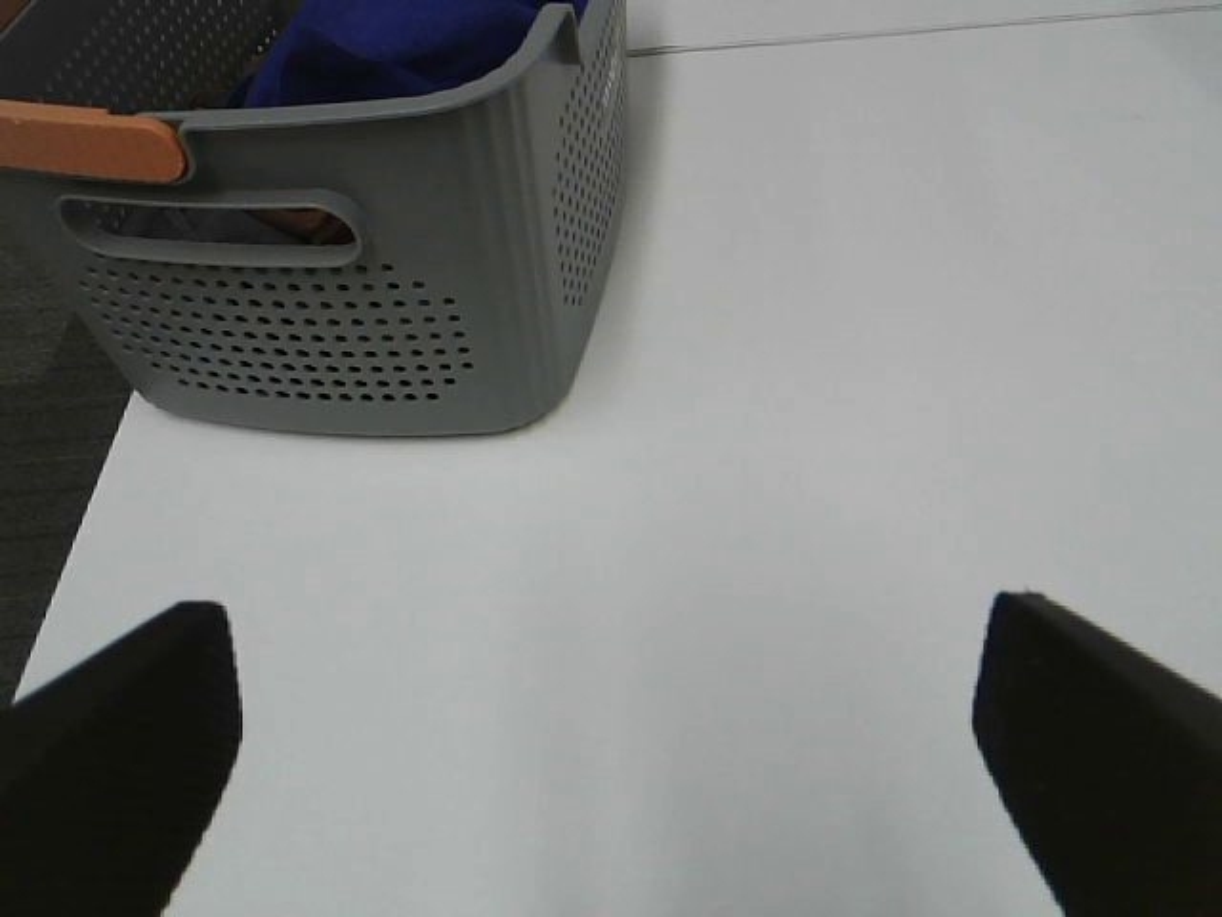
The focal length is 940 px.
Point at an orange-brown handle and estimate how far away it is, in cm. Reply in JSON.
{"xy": [86, 144], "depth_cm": 32.6}
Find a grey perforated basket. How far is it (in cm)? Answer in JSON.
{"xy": [382, 287], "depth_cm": 37.9}
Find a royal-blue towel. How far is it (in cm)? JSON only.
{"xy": [392, 42], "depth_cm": 52.3}
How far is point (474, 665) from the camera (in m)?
0.383
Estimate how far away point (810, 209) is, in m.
0.557
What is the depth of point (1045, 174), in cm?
56.2
